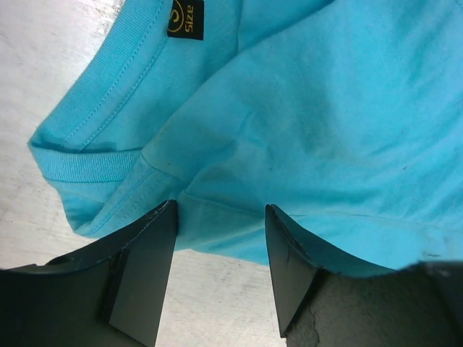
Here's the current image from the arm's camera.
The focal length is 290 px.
How far should the end effector advance along its axis to be level with the size tag? Answer: approx. 5.2 centimeters
Estimate the left/right move needed to align the gripper with the size tag. Answer: left: 1.5 centimeters
Exercise: find the lateral displacement from the fingertips to the turquoise t-shirt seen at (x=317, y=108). Answer: right: 4.9 centimeters
How much does the wrist need to advance for the fingertips to be even with the turquoise t-shirt? Answer: approx. 4.0 centimeters
